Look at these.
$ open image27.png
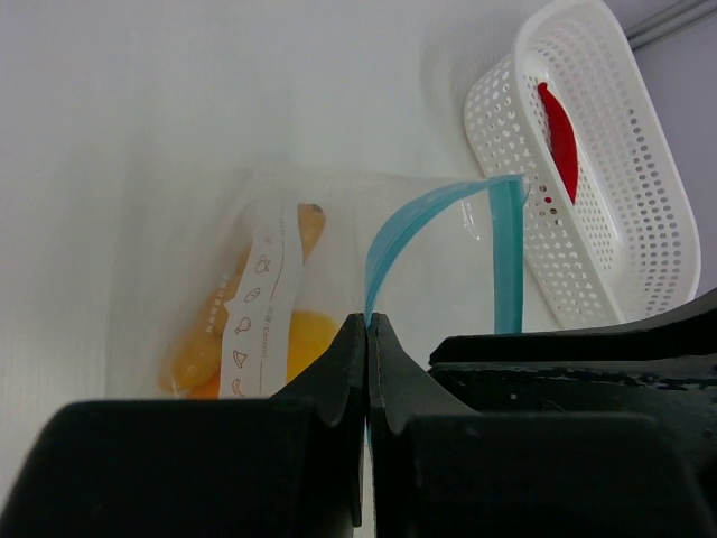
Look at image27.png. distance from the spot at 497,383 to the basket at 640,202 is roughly fifty-three centimetres
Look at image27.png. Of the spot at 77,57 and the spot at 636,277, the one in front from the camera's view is the spot at 77,57.
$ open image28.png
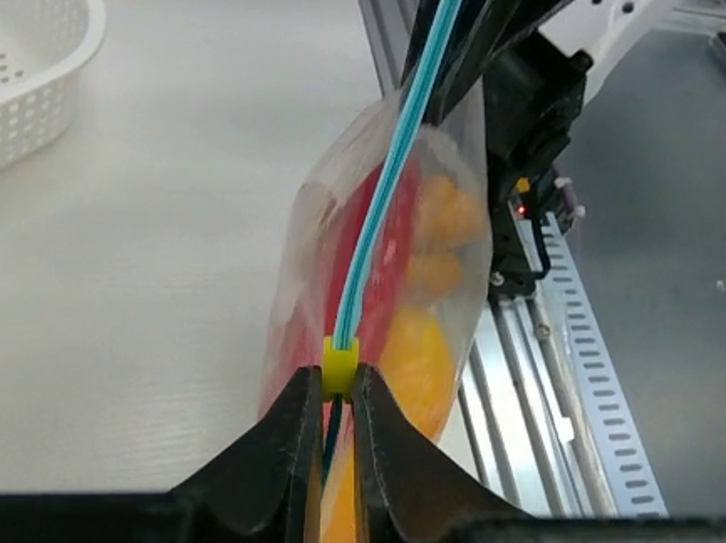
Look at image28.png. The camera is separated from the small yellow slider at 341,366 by fourteen centimetres.
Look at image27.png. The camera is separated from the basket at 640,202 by fifty-four centimetres.
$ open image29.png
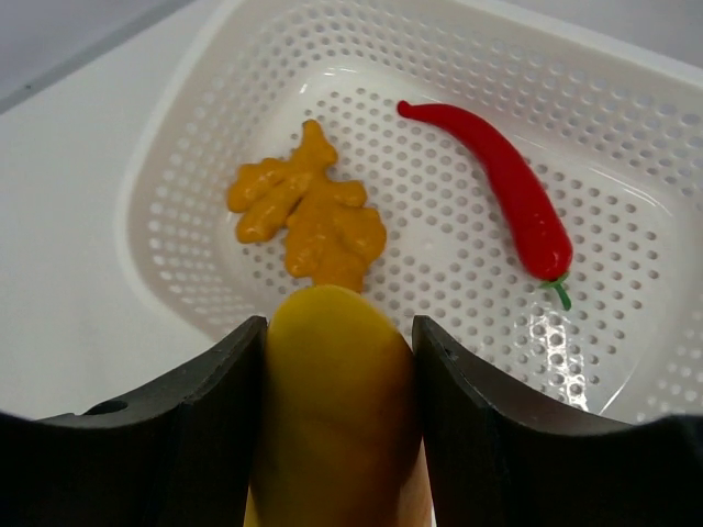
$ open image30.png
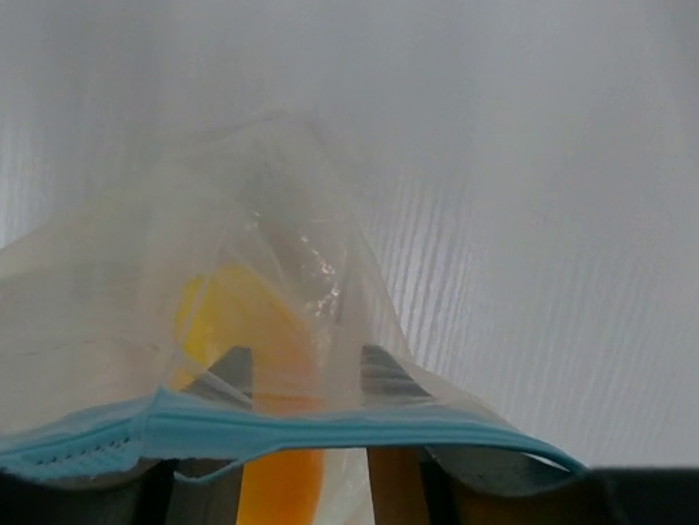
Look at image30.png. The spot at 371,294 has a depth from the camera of twenty-two centimetres.
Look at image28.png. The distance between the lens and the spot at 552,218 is fifty-six centimetres.
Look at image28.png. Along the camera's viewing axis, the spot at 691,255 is fifty-nine centimetres out.
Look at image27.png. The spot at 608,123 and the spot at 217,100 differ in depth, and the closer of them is the spot at 217,100.
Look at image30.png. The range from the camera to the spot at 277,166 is twenty-one centimetres.
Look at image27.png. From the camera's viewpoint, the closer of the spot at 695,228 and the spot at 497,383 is the spot at 497,383.
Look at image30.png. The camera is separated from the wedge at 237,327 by twenty-two centimetres.
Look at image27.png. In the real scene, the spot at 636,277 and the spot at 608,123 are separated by nineteen centimetres, point to point.
